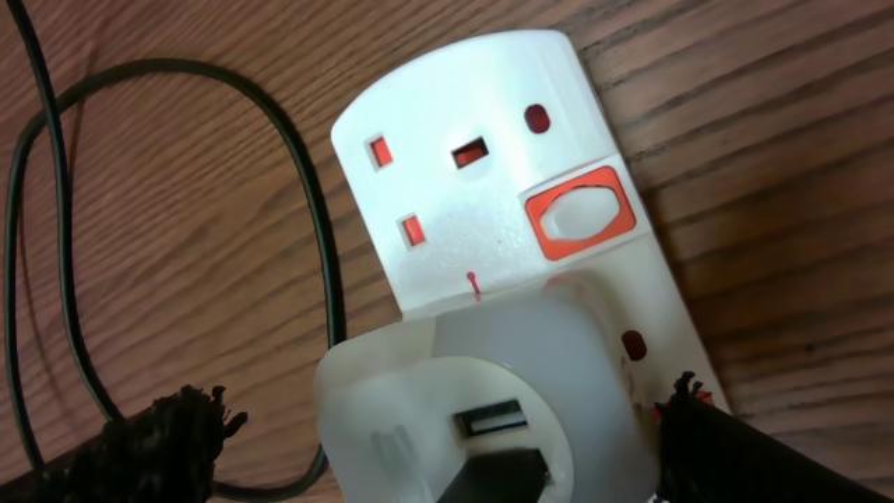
Question: Suppose one were moved onto the camera's line of sight to the other, both keeping their distances. Which of the socket near 461,210 or the black plug near 506,479 would be blocked?
a) the black plug b) the socket
Answer: b

Question: Turn this picture upside down. Is the orange-framed rocker switch near 579,214 then on the left or right of the white adapter near 418,391?
a) left b) right
Answer: a

Question: If the lens is focused on the black plug near 506,479, should I tell the photographer to turn the focus farther or nearer to sharpen the socket near 461,210?
a) nearer b) farther
Answer: b

